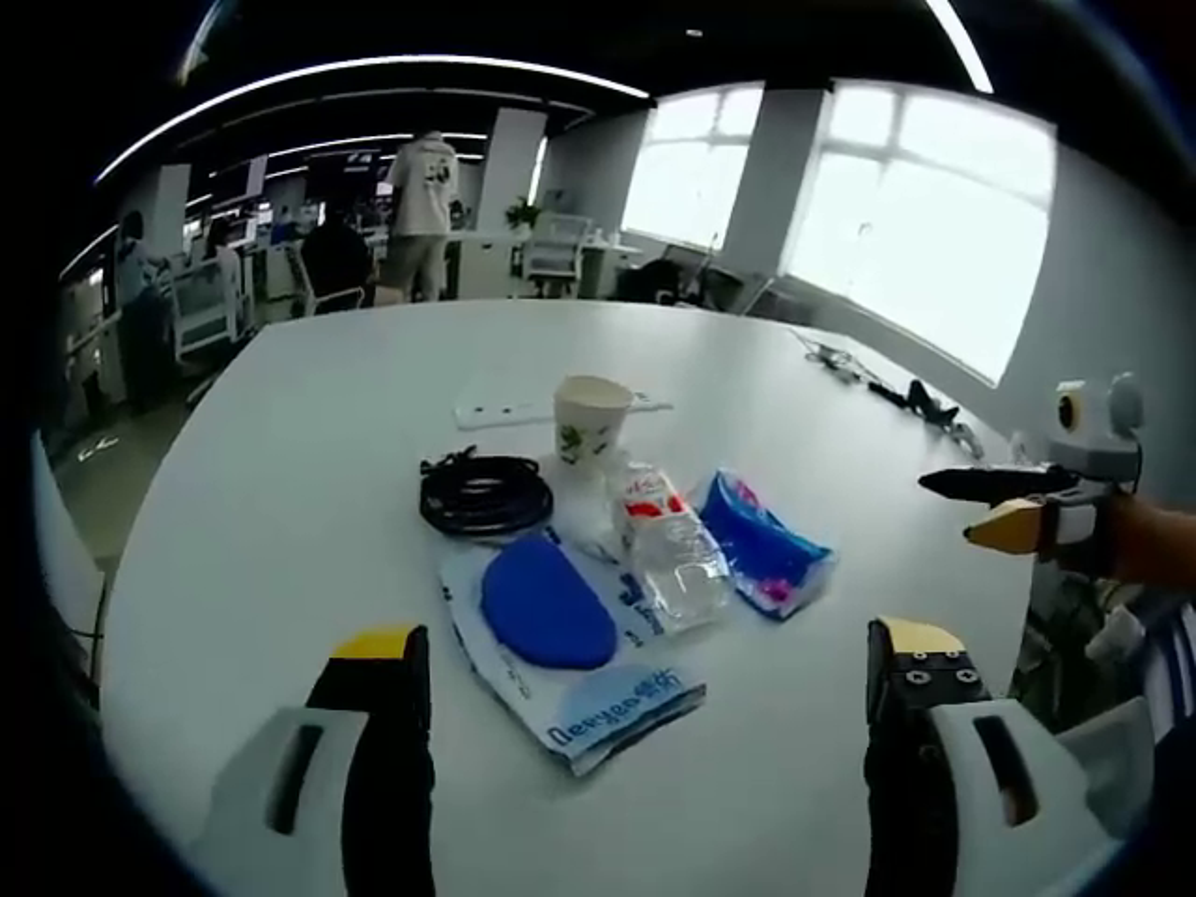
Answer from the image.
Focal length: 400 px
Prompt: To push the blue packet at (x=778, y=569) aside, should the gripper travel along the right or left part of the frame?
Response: right

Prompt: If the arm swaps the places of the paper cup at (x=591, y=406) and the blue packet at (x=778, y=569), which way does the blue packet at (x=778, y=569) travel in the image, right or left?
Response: left

